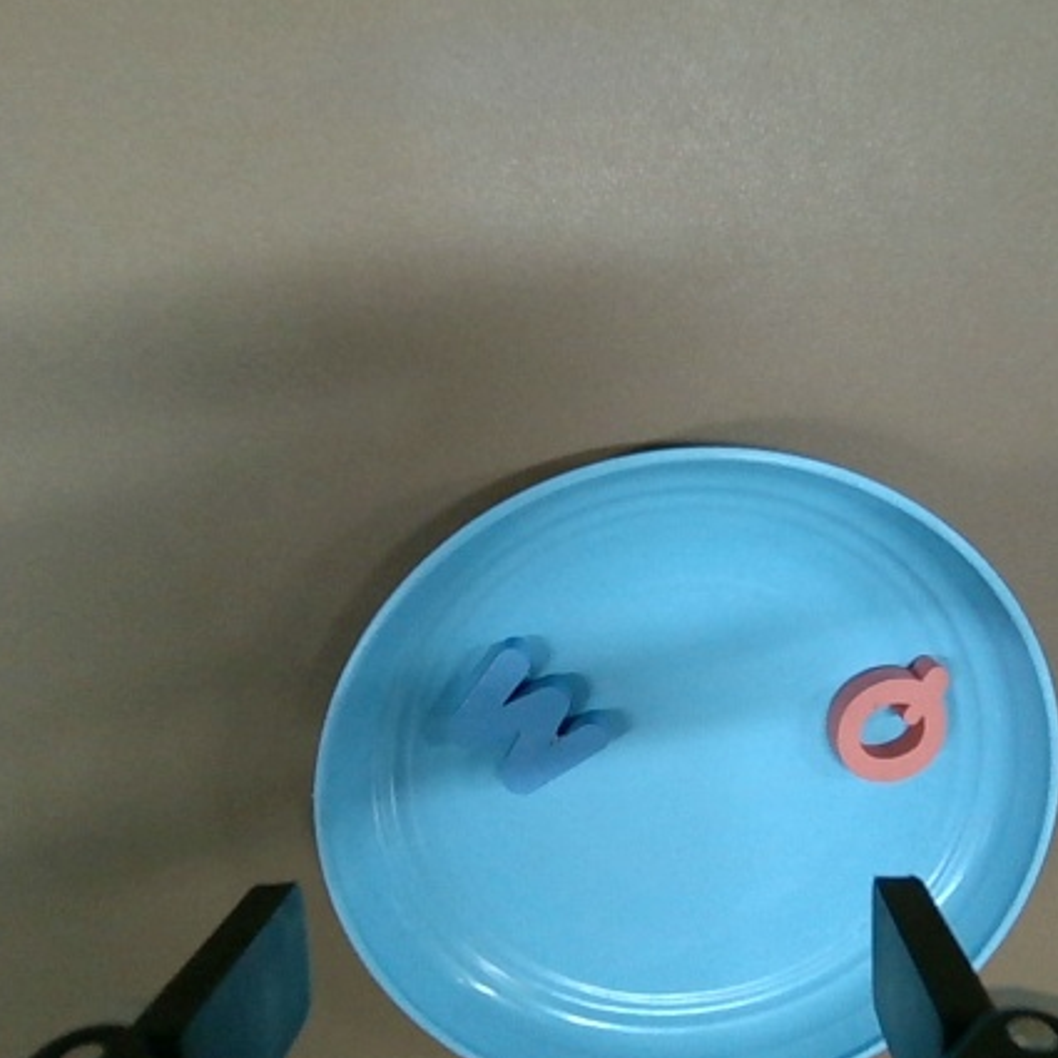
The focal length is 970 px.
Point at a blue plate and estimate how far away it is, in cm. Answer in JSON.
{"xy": [700, 937], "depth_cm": 28.9}
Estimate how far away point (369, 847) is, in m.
0.257
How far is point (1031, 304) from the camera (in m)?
0.248
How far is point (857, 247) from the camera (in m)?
0.240
